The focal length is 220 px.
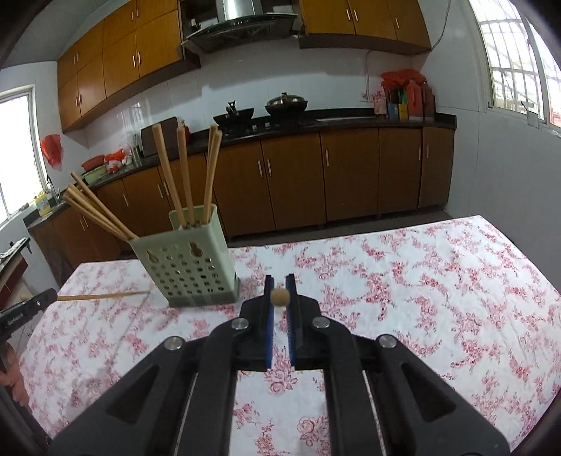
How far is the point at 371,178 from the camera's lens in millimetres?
1397

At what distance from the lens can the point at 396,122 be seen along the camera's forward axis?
1.211 m

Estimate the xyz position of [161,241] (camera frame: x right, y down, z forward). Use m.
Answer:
(-0.152, 0.015, 0.247)

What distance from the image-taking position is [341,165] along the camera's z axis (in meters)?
1.354

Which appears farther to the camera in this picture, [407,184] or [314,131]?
[407,184]

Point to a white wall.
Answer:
(505, 165)

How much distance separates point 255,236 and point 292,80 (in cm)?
135.9

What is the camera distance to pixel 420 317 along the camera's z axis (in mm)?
234

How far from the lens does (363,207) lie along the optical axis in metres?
1.512

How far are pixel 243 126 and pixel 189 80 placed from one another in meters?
0.800

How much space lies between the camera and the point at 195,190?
4.655 feet

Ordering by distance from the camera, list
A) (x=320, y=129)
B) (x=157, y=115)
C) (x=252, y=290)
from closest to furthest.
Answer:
(x=252, y=290) < (x=320, y=129) < (x=157, y=115)

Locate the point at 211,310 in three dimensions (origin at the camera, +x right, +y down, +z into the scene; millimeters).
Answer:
(-105, 127, 308)

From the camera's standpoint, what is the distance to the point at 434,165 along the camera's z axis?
1316mm

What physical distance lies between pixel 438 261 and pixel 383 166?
1.228 metres

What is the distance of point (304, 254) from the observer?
399 mm

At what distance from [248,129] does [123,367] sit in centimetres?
150.5

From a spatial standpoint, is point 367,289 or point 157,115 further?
point 157,115
